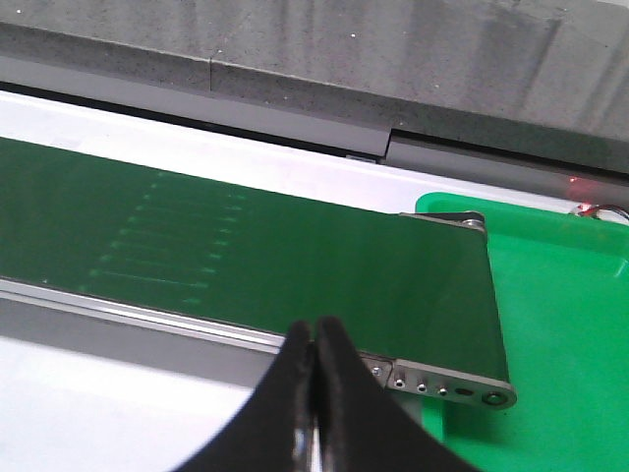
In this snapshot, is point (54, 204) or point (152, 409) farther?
point (54, 204)

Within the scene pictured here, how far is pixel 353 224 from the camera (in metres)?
0.405

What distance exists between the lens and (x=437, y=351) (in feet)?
1.047

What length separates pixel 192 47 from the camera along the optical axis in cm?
55.9

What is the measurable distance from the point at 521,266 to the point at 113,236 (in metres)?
0.382

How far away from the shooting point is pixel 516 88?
0.596 meters

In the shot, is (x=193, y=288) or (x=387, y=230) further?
(x=387, y=230)

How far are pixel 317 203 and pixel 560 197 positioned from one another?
34.5cm

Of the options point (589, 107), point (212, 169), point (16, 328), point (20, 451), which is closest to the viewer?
point (20, 451)

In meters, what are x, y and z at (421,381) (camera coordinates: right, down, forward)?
(0.070, 0.100, 0.311)

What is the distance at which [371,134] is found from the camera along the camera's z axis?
1.909 feet

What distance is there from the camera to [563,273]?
1.608 feet

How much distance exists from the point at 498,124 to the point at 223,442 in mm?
536

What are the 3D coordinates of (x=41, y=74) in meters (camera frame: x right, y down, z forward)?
(-0.325, -0.181, 0.588)

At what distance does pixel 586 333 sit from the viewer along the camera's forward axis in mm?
434

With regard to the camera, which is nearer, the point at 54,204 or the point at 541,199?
the point at 54,204

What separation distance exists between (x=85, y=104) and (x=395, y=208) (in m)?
0.405

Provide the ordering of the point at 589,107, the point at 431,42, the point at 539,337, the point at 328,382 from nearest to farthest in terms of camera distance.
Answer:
1. the point at 328,382
2. the point at 539,337
3. the point at 589,107
4. the point at 431,42

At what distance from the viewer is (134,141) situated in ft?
1.855

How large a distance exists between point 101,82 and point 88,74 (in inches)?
0.63

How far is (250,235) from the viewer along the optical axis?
1.247 ft

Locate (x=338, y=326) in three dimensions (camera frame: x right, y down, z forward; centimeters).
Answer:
(0.6, 2.2, 10.6)

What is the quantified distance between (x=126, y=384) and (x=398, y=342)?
193mm
